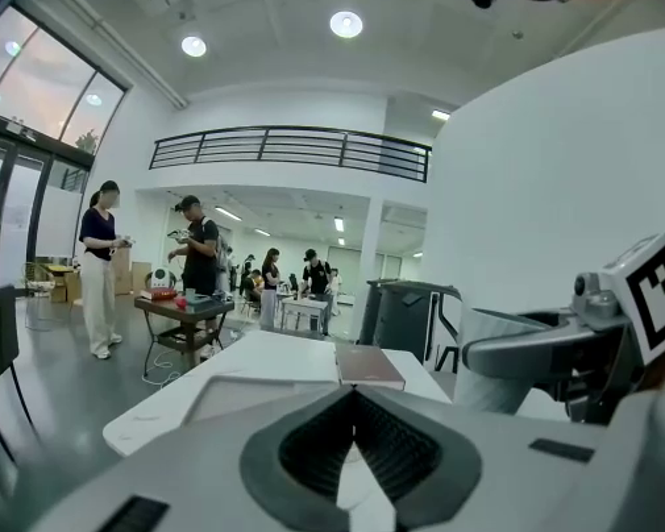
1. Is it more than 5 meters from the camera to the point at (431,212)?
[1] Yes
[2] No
2
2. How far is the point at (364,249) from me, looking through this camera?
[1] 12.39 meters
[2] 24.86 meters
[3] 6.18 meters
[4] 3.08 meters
4
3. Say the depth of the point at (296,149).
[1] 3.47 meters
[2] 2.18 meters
1
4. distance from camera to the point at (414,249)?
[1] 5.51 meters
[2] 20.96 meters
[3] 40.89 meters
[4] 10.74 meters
1
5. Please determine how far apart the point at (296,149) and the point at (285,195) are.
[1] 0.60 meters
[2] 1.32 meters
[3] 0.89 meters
3
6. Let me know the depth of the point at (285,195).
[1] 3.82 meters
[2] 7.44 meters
1
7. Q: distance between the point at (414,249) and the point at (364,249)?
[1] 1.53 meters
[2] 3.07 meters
2
